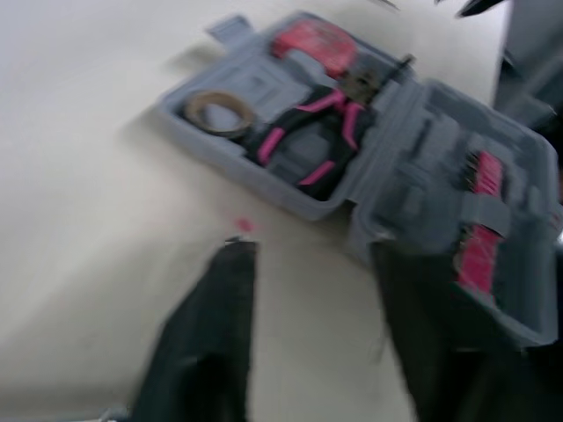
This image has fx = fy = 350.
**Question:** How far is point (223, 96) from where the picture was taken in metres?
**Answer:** 0.214

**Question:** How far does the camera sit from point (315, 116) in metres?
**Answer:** 0.226

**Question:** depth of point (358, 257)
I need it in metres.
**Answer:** 0.183

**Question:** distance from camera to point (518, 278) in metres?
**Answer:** 0.191

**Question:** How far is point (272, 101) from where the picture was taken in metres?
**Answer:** 0.232

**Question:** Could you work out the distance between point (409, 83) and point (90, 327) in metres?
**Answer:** 0.274

